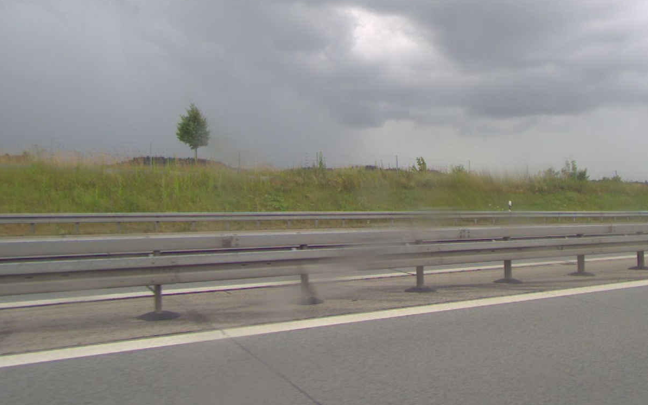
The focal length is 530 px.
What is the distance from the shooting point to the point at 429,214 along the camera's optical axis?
2694 cm

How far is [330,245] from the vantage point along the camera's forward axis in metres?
7.29

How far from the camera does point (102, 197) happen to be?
21092 mm

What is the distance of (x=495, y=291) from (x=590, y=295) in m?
1.34

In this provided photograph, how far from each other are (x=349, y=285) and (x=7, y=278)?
4.90 m

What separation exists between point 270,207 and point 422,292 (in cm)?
1473

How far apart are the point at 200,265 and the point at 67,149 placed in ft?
61.8

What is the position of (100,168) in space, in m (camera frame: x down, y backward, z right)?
(-1.41, -22.81, -9.47)

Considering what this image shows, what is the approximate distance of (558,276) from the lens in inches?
369

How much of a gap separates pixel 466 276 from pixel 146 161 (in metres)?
18.5

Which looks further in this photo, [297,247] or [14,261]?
[297,247]

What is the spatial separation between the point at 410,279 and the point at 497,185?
2569cm

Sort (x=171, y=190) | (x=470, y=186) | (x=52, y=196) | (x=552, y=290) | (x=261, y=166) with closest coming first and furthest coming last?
(x=552, y=290) < (x=52, y=196) < (x=171, y=190) < (x=261, y=166) < (x=470, y=186)

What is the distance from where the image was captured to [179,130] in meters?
30.5

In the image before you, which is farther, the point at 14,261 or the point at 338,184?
the point at 338,184

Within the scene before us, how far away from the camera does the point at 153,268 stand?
621 centimetres

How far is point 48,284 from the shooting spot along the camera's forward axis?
5.61 meters

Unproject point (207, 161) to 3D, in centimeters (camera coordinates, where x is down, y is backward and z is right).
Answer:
(-185, -2522, -549)

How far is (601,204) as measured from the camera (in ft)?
114

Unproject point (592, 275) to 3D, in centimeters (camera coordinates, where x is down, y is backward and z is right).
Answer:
(125, -932, 477)

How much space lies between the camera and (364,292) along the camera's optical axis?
25.8 ft

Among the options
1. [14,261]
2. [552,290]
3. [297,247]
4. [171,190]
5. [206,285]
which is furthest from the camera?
[171,190]

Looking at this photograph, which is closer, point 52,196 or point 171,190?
point 52,196
